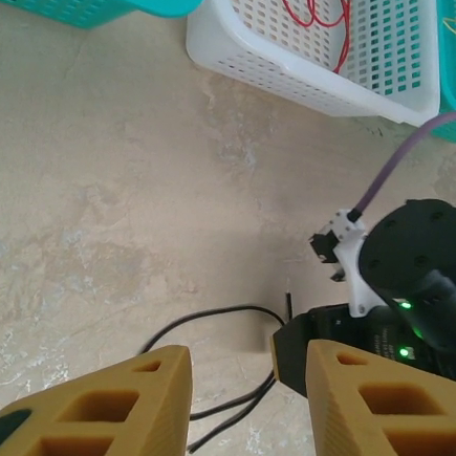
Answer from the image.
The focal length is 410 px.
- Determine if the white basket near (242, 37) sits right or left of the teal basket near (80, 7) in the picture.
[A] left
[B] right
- B
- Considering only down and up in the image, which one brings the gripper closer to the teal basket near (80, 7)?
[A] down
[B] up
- B
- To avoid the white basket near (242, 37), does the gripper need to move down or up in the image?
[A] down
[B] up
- A
